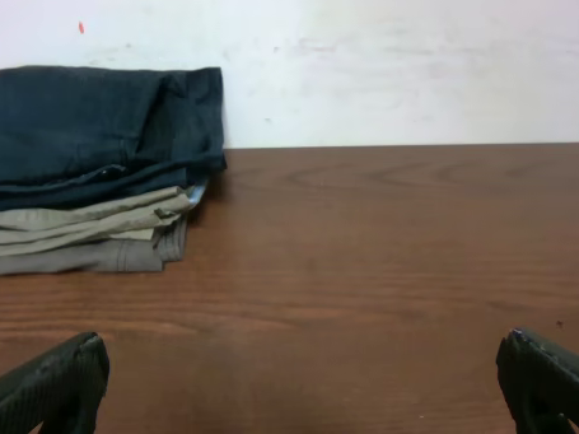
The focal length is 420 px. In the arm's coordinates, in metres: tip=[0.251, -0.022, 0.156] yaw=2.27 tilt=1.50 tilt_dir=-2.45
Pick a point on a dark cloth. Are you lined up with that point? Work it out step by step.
Dark cloth: at (62, 139)
Where the gripper would land, going straight down: below the picture
Offset right in the picture ≈ -0.239 m
Offset up in the picture ≈ 0.322 m
Picture right, in the arm's axes = (cos(yaw), sin(yaw)) = (cos(2.27), sin(2.27)) = (-0.644, 0.765)
Picture up, in the arm's axes = (-sin(yaw), cos(yaw)) = (-0.765, -0.644)
Move = offset right * picture right + offset up * picture up = -0.239 * (-0.644, 0.765) + 0.322 * (-0.765, -0.644) = (-0.092, -0.390) m
Goal = tip + move = (0.251, -0.022) + (-0.092, -0.390) = (0.159, -0.412) m
Length of the move = sqrt((-0.092)^2 + (-0.390)^2) = 0.401 m
Lined up (within 0.02 m)? 0.401 >= 0.02, so no
